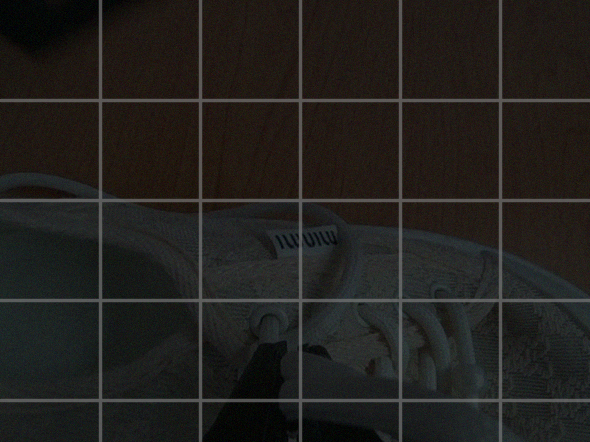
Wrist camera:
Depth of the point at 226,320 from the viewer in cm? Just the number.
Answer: 10.9
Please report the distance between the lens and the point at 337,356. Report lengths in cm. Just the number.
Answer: 11.9
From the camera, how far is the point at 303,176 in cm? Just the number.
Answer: 20.6
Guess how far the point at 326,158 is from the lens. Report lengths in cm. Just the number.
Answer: 21.2
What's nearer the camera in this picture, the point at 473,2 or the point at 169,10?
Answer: point at 169,10
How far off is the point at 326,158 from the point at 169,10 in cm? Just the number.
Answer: 11.0
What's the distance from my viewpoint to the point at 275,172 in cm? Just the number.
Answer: 20.3
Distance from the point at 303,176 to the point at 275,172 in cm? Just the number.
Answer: 1.3
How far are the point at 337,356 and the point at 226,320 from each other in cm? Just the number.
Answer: 3.1
